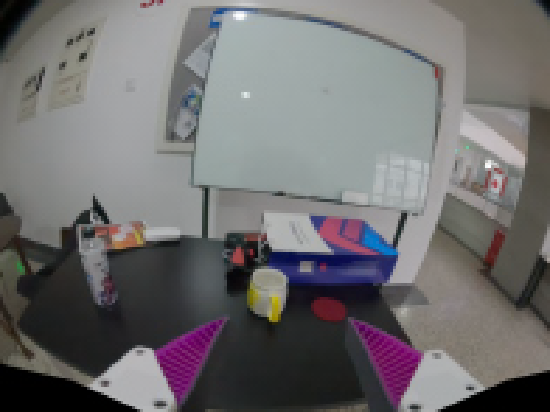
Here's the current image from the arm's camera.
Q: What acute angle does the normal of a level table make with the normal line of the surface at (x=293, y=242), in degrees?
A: ~7°
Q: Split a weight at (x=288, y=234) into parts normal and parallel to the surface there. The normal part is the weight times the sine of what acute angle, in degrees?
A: ~86°
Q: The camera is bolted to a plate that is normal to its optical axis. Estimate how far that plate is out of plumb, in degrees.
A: ~19°
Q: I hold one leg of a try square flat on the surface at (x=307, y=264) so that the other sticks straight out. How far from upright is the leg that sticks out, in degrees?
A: ~90°
